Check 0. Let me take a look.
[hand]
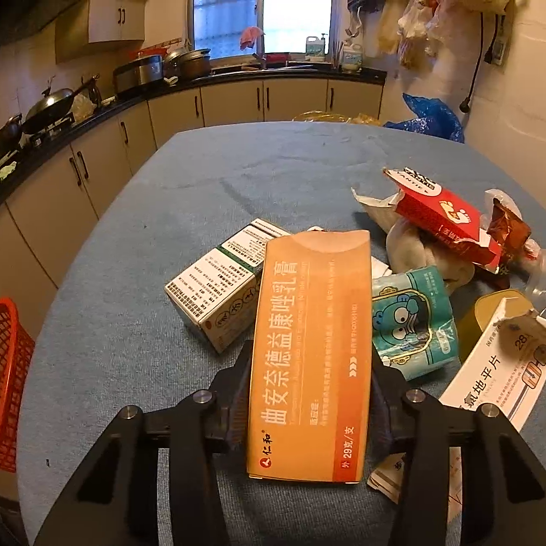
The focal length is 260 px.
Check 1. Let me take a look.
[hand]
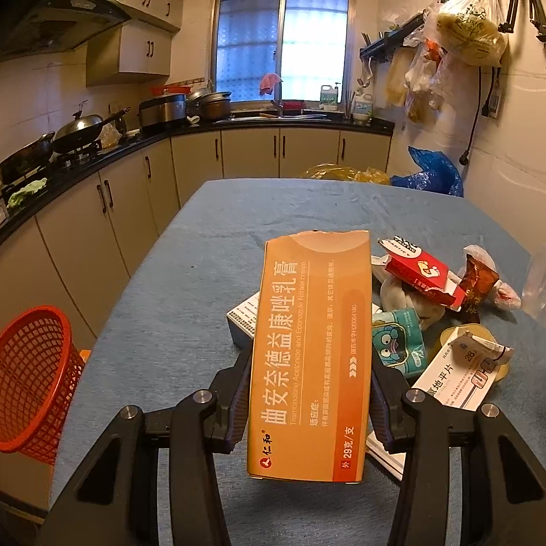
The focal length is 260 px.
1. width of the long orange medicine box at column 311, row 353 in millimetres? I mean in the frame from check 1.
45 millimeters.
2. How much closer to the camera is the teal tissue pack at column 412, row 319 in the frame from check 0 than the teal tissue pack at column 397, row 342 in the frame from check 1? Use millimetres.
65 millimeters.
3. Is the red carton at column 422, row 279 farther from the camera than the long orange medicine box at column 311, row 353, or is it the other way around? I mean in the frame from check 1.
The red carton.
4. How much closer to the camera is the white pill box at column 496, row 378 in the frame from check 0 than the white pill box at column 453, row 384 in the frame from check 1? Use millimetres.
57 millimeters.
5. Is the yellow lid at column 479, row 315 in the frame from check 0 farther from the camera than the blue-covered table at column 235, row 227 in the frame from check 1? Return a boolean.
False
